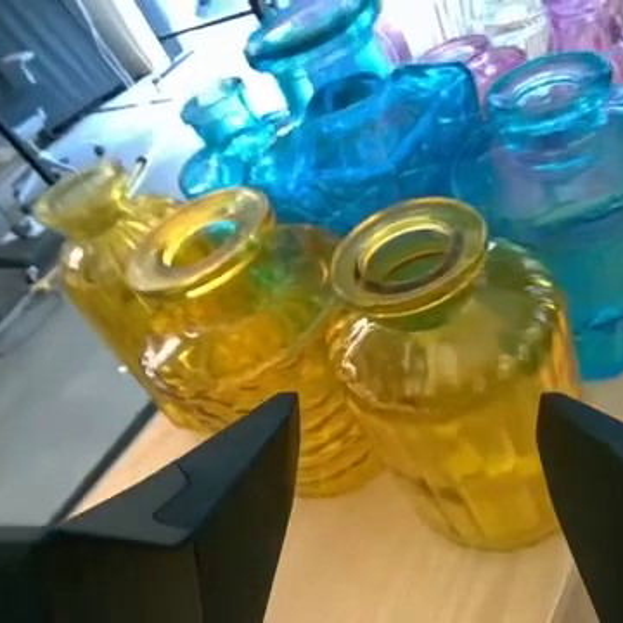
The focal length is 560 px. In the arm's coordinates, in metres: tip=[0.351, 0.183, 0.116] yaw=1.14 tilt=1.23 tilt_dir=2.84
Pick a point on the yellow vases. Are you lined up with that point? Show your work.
Yellow vases: pixel (438, 346)
Going straight down, the gripper lands at: (497, 584)
Error right in the image ≈ 0.007 m, ignoring height (the point only appears left of the landing spot because of the viewpoint)
Error up in the image ≈ 0.014 m
Image right, in the arm's axes = (cos(yaw), sin(yaw)) = (cos(1.14), sin(1.14)) = (0.418, 0.909)
Image up, in the arm's axes = (-sin(yaw), cos(yaw)) = (-0.909, 0.418)
Move = error right × image right + error up × image up = 0.007 × (0.418, 0.909) + 0.014 × (-0.909, 0.418) = (-0.010, 0.012) m
Target = tip + move = (0.351, 0.183) + (-0.010, 0.012) = (0.341, 0.195) m
Length of the move = √((-0.010)² + 0.012²) = 0.016 m
Lined up (within 0.02 m)? 0.016 < 0.02, so yes
